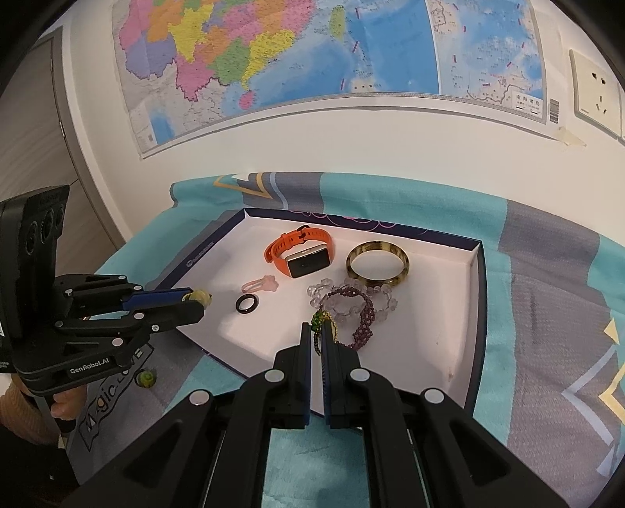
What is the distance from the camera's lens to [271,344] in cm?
18.8

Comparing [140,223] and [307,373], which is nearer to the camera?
[307,373]

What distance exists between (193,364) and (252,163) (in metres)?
0.34

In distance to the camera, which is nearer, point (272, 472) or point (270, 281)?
point (272, 472)

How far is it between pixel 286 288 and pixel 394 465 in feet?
0.65

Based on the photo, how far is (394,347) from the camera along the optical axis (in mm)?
166

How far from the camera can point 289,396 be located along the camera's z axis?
0.241ft

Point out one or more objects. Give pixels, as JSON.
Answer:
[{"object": "colourful map", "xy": [313, 58]}]

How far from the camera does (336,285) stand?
0.726ft

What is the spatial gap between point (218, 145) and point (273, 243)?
0.917 ft

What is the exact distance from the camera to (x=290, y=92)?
263 mm

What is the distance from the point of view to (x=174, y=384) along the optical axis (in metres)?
0.17

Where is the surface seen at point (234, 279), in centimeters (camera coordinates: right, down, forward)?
(-8.8, 1.1, 25.5)

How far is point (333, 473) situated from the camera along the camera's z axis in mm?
109

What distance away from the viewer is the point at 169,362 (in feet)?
0.62

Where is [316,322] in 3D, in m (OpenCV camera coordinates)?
(0.002, 0.028, 0.125)

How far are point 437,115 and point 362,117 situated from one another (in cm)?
9.3

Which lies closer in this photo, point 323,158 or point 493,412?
point 493,412
